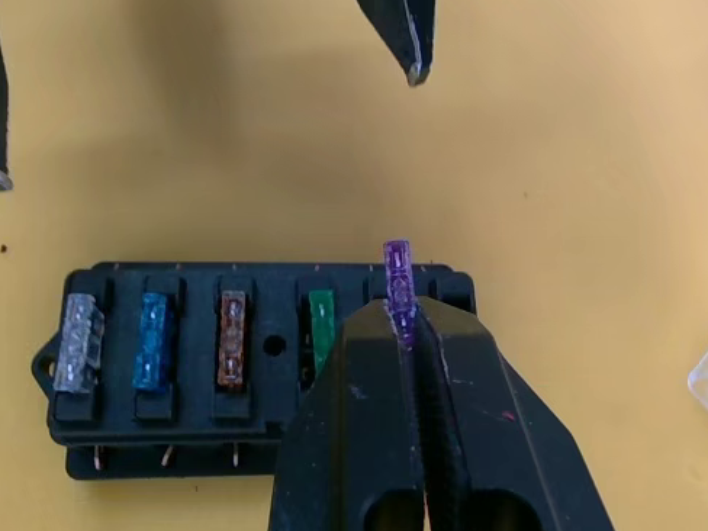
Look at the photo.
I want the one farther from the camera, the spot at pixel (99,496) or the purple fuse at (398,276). Between the spot at pixel (99,496) and the purple fuse at (398,276), the more distant from the lens is the spot at pixel (99,496).
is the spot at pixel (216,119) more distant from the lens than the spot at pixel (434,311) yes
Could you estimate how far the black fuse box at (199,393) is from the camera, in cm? In camera coordinates, the black fuse box at (199,393) has a depth of 12.1 centimetres.
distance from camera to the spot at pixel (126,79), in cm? The spot at pixel (126,79) lies at roughly 16.6 centimetres from the camera.
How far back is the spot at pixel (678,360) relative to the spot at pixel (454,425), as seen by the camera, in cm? Behind the spot at pixel (454,425), at a greater camera distance, sits the spot at pixel (678,360), by 9.5 centimetres.
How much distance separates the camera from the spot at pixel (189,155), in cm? From the viewpoint of this photo, the spot at pixel (189,155) is 16.1 centimetres away.
